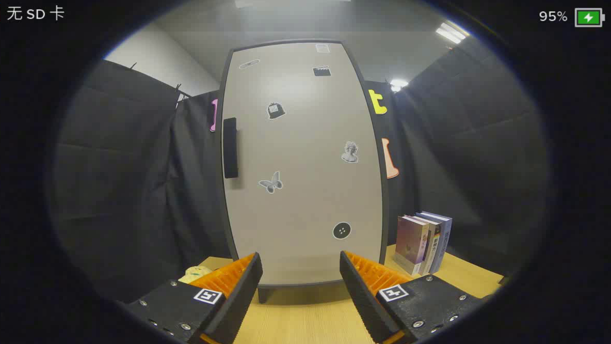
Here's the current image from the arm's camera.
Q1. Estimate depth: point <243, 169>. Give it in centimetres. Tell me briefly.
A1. The depth at point <243, 169> is 34.0cm.

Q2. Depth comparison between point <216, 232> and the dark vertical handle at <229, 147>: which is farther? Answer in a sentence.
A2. Of point <216, 232> and the dark vertical handle at <229, 147>, the camera is farther from point <216, 232>.

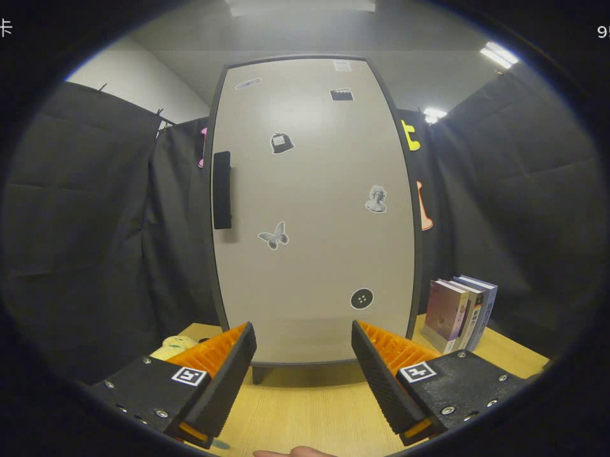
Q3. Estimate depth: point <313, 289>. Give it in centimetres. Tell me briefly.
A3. The depth at point <313, 289> is 32.6cm.

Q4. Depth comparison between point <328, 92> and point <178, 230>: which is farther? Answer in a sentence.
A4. Of point <328, 92> and point <178, 230>, the camera is farther from point <178, 230>.

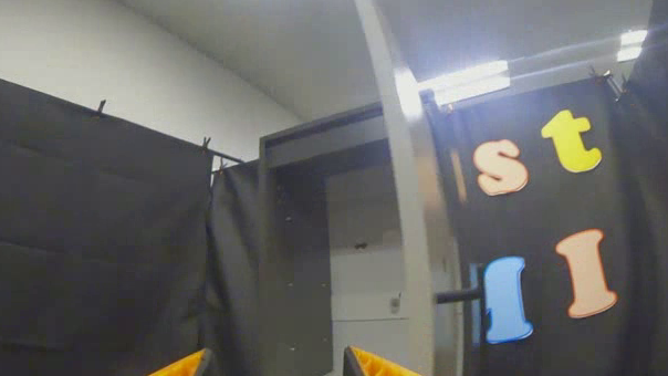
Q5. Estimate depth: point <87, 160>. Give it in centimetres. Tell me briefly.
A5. The depth at point <87, 160> is 113.5cm.

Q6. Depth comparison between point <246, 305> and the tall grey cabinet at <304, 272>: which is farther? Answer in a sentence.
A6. Of point <246, 305> and the tall grey cabinet at <304, 272>, the camera is farther from point <246, 305>.

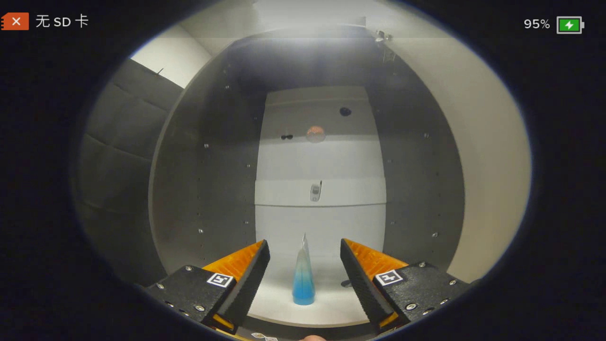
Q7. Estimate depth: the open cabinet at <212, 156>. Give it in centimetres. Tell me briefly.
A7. The depth at the open cabinet at <212, 156> is 26.5cm.

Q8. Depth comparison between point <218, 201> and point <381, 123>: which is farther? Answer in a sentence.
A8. Of point <218, 201> and point <381, 123>, the camera is farther from point <381, 123>.

